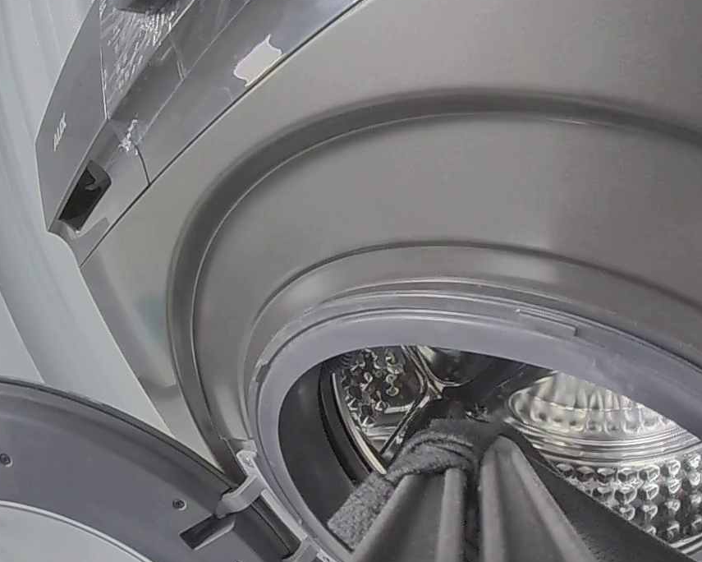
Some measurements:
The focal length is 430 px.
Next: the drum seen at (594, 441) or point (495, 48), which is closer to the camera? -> Point (495, 48).
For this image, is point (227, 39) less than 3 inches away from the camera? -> Nope.
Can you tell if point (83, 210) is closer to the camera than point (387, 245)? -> Nope.
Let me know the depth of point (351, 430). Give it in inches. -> Around 14.4 inches.
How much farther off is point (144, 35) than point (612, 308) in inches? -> Around 2.0 inches.
